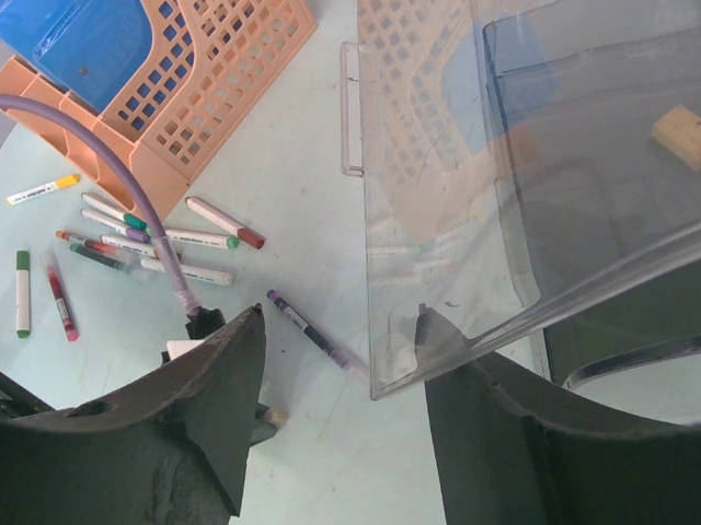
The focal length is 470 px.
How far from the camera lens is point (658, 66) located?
31.3cm

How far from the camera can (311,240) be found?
48.4cm

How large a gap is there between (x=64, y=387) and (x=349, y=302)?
1.127 ft

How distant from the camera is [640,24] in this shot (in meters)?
0.31

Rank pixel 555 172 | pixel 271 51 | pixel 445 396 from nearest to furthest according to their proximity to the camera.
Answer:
pixel 445 396, pixel 555 172, pixel 271 51

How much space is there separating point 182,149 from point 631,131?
0.44 m

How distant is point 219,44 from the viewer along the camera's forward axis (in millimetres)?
503

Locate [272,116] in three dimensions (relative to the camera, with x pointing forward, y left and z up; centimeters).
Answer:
(56.2, 9.4, 17.4)

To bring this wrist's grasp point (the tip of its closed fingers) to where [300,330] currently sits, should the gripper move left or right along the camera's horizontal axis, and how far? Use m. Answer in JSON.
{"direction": "left", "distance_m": 0.045}

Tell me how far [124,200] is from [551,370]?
1.582ft

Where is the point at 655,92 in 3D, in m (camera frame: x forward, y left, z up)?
(0.310, -0.201, 0.112)

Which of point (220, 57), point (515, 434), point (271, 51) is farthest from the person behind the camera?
point (271, 51)

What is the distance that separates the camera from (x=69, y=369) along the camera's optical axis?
526mm

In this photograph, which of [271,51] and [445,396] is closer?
[445,396]

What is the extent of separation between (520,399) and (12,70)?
2.558ft

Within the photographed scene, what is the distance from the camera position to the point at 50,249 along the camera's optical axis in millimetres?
604

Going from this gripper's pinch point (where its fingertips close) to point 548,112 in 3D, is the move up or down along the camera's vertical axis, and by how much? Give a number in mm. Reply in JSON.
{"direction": "up", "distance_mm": 120}

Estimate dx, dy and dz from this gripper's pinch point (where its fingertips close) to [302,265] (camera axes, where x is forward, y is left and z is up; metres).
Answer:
(0.327, 0.045, 0.014)

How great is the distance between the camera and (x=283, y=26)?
554 millimetres

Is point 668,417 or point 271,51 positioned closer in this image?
point 668,417

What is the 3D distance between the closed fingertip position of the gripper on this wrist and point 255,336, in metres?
0.03

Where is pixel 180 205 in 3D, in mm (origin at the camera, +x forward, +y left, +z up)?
(559, 203, 68)

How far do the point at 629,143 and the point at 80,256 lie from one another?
1.937 ft

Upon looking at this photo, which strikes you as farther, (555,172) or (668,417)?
(668,417)

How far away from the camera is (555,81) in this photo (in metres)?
0.32

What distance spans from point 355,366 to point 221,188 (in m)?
0.27

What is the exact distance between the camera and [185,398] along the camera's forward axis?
7.9 cm
